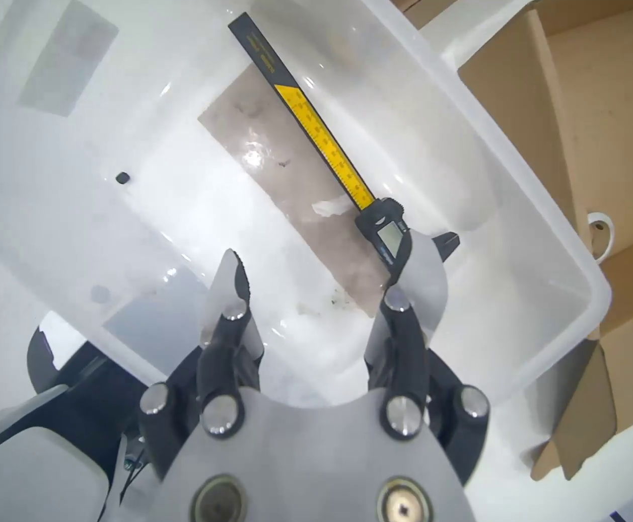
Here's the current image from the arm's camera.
Is the caliper seen at <321, 144> nearer than 7 centimetres to the camera or not? Reply YES or NO. -> NO.
How far back from the lens is the spot at pixel <277, 140>? -> Depth: 17.8 centimetres.
Depth of the spot at pixel <147, 134> from the viewer? -> Maybe 17.6 centimetres.
So how far away from us is the spot at pixel <324, 275> in this picture? -> Depth: 20.7 centimetres.
The spot at pixel <227, 385>: more than 3 centimetres from the lens or not? Reply YES or NO. -> YES.
depth from camera for the spot at pixel <80, 418> -> Roughly 48.3 centimetres.
